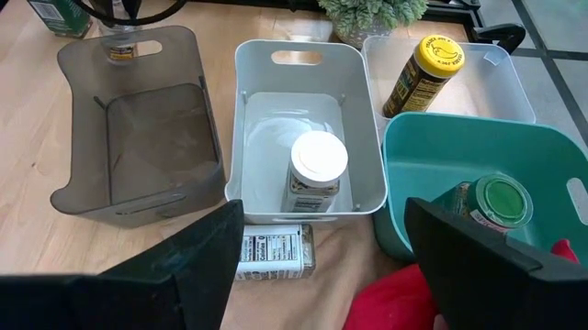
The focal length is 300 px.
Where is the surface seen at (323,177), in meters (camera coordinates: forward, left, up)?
(0.226, -0.023, -0.009)

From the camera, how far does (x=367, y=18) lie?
36.3 cm

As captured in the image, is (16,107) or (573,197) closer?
(573,197)

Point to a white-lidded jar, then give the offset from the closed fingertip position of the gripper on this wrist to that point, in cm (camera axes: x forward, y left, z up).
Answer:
(316,171), offset (11.8, -0.7, 1.4)

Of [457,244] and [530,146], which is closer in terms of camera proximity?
[457,244]

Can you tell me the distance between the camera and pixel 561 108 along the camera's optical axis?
1.275m

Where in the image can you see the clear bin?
(449, 87)

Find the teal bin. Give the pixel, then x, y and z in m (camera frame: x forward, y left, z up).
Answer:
(460,174), at (0.360, -0.204, -0.011)

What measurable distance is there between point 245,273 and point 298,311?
0.065 metres

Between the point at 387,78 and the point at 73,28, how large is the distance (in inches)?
17.12

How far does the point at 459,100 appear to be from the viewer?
41.5 centimetres

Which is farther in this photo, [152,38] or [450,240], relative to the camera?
[152,38]

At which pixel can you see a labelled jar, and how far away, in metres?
(275, 252), 0.263 metres

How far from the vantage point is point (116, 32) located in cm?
35.0

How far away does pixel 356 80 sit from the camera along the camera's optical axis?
0.348m

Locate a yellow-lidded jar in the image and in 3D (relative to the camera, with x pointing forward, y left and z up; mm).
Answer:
[423, 74], at (309, -135, 94)

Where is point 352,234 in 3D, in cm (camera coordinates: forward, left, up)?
(31.6, -6.3, -7.3)

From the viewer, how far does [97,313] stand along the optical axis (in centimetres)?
4.1

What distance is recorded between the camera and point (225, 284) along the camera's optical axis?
0.090m

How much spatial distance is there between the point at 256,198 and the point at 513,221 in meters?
0.232

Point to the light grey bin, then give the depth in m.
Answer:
(266, 128), 0.372 m

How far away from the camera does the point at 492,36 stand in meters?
0.440

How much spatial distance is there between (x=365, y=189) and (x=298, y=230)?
8.4 cm
